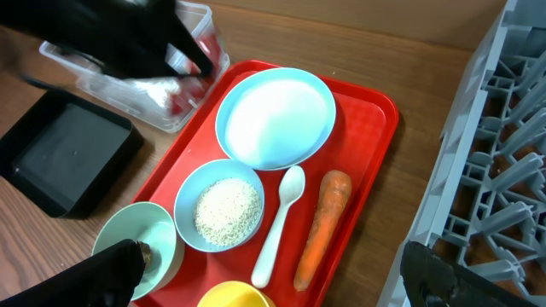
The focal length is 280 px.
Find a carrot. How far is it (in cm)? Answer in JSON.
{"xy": [334, 193], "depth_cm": 32.6}
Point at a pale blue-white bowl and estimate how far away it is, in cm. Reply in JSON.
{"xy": [218, 170], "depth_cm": 38.0}
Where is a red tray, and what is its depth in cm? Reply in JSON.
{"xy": [351, 153], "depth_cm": 38.2}
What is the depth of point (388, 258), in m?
0.315
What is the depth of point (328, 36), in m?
0.500
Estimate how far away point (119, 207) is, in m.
0.432
